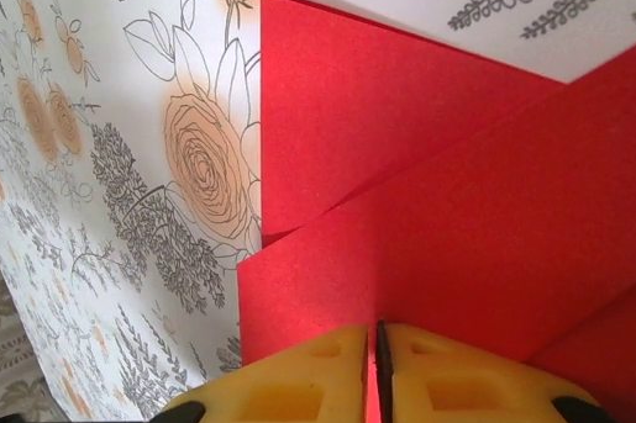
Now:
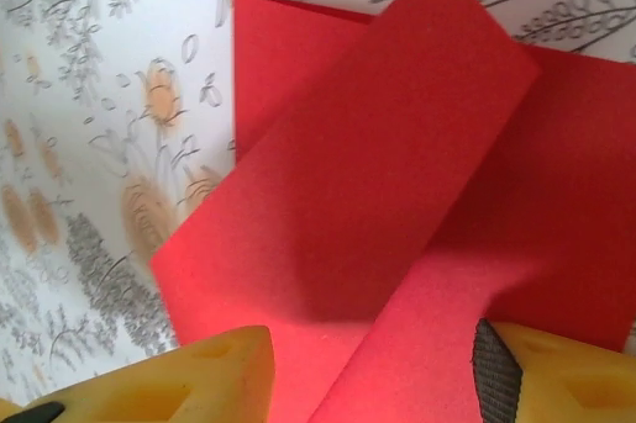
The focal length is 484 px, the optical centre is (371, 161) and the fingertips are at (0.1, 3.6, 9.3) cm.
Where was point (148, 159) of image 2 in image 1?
[208, 58]
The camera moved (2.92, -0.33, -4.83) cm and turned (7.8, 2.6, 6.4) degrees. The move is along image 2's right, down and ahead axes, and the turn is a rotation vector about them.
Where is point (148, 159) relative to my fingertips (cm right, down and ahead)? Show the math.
In image 1: (208, 58)
Lens distortion: small
Corrected for the turn = (208, 58) rotated by (-7.8, -2.6, -6.4) degrees = (179, 144)
Disparity in x = 179 - 148 = 31 px
Pixels from centre = 179 - 371 = -192 px
Depth = (focal length * move right - pixels from centre * move ahead) / disparity = (484 * 2.92 - (-192) * (-4.83)) / 31 = (1413.28 - 927.36) / 31 = 485.92 / 31 = 15.7 cm
Right of the camera = (x - centre x) * depth / focal length = (148 - 371) * 15.7 / 484 = -7.2 cm
Down from the camera = (y - centre y) * depth / focal length = (159 - 161) * 15.7 / 484 = -0.1 cm
From the fingertips = (right, down, depth) - fingertips = (-7.2, -0.1, 15.7) - (0.1, 3.6, 9.3) = (-7.3, -3.7, 6.4) cm
If I closed now, would that point be between the fingertips? no
